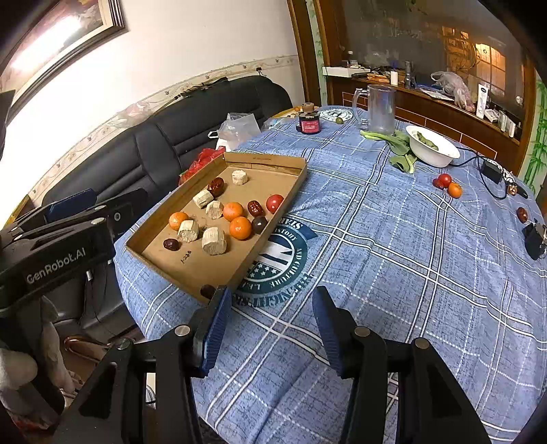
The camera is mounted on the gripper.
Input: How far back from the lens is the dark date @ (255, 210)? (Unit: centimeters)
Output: It's 33cm away.
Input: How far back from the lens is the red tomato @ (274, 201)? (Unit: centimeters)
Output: It's 33cm away.
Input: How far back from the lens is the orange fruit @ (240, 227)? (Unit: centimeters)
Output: It's 30cm away.
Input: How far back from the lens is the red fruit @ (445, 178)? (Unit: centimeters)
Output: It's 31cm away.
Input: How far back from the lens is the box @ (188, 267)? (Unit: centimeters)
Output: It's 29cm away.
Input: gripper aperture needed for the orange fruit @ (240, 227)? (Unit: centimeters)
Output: The orange fruit @ (240, 227): about 3cm.
